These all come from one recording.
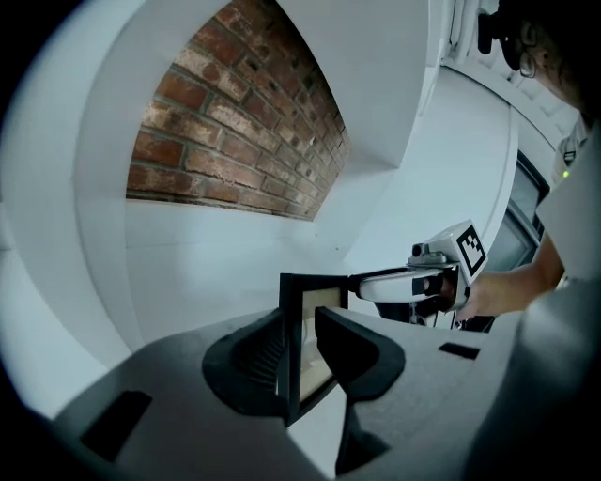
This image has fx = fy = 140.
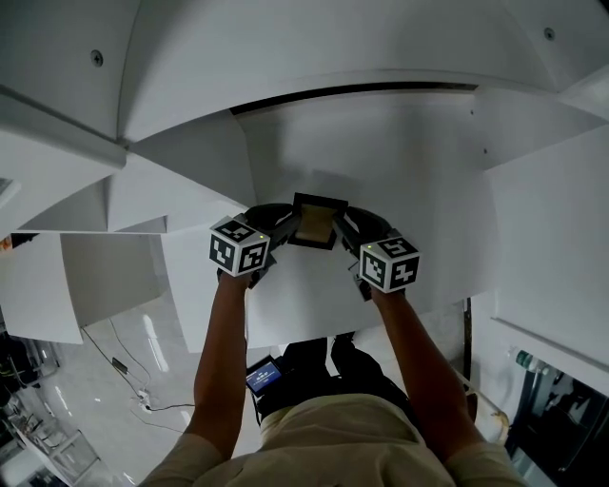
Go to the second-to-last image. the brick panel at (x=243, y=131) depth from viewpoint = 11.2 inches
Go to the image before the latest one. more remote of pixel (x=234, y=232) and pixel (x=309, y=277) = pixel (x=234, y=232)
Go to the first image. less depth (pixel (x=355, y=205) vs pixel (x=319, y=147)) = pixel (x=319, y=147)
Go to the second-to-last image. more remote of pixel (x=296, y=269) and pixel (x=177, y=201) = pixel (x=296, y=269)
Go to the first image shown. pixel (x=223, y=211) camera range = 11.6 inches
